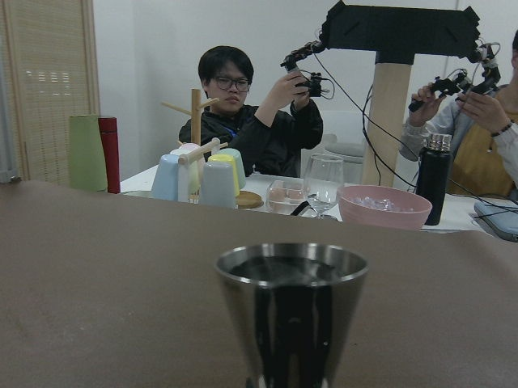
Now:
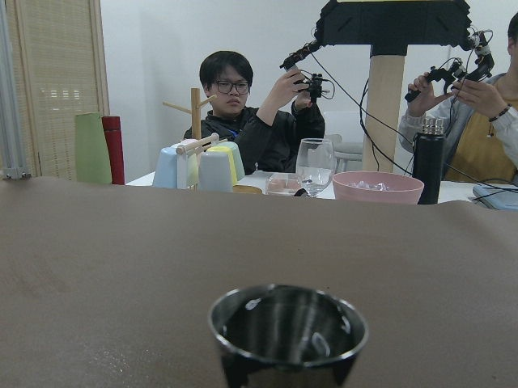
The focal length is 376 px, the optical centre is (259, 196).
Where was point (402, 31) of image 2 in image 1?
[410, 39]
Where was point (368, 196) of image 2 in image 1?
[376, 215]
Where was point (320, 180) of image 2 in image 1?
[328, 198]
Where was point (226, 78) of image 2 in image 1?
[226, 74]
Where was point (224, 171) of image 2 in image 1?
[227, 183]
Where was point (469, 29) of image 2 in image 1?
[477, 41]
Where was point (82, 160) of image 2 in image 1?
[76, 164]
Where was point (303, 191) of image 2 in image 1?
[307, 204]
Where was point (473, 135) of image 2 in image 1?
[471, 146]
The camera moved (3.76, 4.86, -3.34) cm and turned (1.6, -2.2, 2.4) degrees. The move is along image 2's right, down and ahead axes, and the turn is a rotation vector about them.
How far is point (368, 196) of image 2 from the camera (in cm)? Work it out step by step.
Match in image 1: (376, 215)
Lens distortion: small
Corrected for the turn = (376, 215) rotated by (-1.6, 2.2, -2.4) degrees = (393, 221)
Parallax in x = 393 - 368 = 25 px
Pixels from centre = 393 - 259 = 134 px
Depth = (focal length * move right - pixels from centre * move ahead) / parallax = (376 * 3.76 - 134 * (-3.34)) / 25 = (1413.76 - (-447.56)) / 25 = 1861.32 / 25 = 74.5 cm
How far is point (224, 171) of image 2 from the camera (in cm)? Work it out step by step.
Match in image 1: (227, 183)
Lens distortion: small
Corrected for the turn = (227, 183) rotated by (-1.6, 2.2, -2.4) degrees = (241, 195)
Parallax in y = 195 - 171 = 24 px
Pixels from centre = 195 - 196 = -1 px
Depth = (focal length * move down - pixels from centre * move ahead) / parallax = (376 * 4.86 - (-1) * (-3.34)) / 24 = (1827.36 - 3.34) / 24 = 1824.02 / 24 = 76.0 cm
